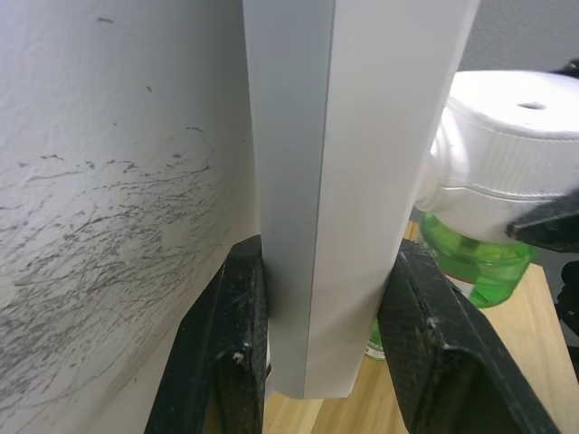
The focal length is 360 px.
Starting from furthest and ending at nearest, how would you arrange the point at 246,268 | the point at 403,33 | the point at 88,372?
the point at 88,372, the point at 246,268, the point at 403,33

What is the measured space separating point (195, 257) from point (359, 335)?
63mm

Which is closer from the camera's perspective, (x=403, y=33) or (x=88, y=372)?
(x=403, y=33)

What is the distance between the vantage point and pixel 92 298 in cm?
8.7

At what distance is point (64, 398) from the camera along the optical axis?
0.298 ft

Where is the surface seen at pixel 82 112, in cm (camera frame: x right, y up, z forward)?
(-4.0, 2.0, 6.8)

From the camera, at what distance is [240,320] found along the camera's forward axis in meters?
0.062

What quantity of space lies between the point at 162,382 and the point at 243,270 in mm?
25

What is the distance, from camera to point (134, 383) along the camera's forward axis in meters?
0.117

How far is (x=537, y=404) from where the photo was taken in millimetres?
54

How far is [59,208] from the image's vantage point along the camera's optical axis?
70mm

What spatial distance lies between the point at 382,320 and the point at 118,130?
72 mm

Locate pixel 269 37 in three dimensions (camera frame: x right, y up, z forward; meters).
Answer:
(-0.003, 0.026, 0.053)

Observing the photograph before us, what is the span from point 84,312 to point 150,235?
2.5 cm

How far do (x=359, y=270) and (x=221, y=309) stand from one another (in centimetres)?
2.8

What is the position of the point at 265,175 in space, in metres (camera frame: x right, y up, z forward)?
(-0.005, 0.007, 0.065)

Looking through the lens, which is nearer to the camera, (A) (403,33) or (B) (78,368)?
(A) (403,33)

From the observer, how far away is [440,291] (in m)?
0.066

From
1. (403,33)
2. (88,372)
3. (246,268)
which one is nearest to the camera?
(403,33)

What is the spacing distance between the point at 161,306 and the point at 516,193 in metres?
0.110

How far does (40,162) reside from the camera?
64 millimetres

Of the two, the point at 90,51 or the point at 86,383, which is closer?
the point at 90,51

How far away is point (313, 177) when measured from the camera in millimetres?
62
